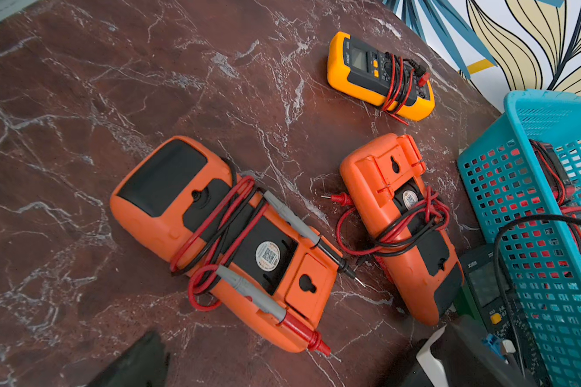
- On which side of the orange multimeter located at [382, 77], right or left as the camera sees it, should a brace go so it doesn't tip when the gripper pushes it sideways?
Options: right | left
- right
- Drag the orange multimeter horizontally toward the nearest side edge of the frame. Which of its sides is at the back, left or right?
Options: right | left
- left
